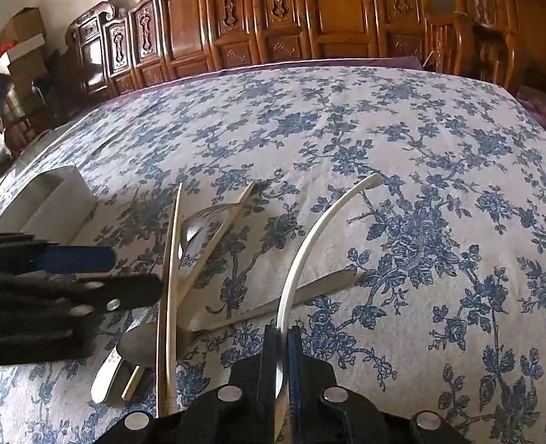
### So how far away from us is the spot at pixel (229,55) in this picture? Roughly is fine.
Roughly 46 inches

### camera to the spot at pixel (310,21) distance pls
Roughly is fine.
Roughly 39 inches

### Which is nearer to us in this shot, the spot at pixel (113,135) or the spot at pixel (223,398)?
The spot at pixel (223,398)

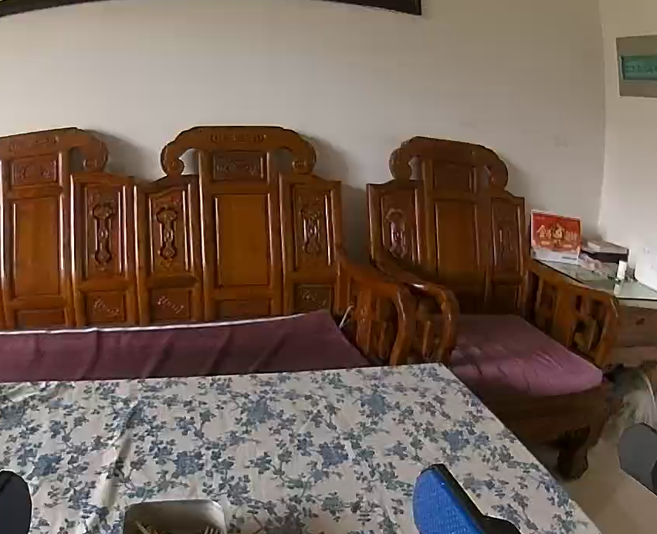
### So how far away from us is the spot at pixel (463,274) in this picture? Roughly is fine.
Roughly 70 inches

### camera to the spot at pixel (154,425) distance pls
Roughly is fine.
Roughly 29 inches

### Which is nearer to us in this shot, the spot at pixel (414,456) or the spot at pixel (11,188)?
The spot at pixel (414,456)

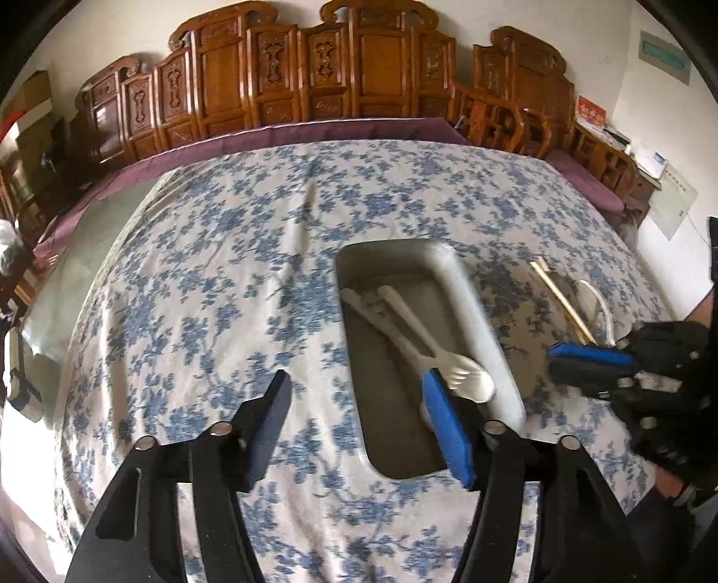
### So how far away from us is the spot at pixel (463,243) in this picture? Roughly is fine.
Roughly 14 inches

### camera to the spot at pixel (142,189) distance pls
Roughly is fine.
Roughly 18 inches

### Which is nearer to us in this shot, the spot at pixel (284,299) or the spot at pixel (549,505)?
The spot at pixel (549,505)

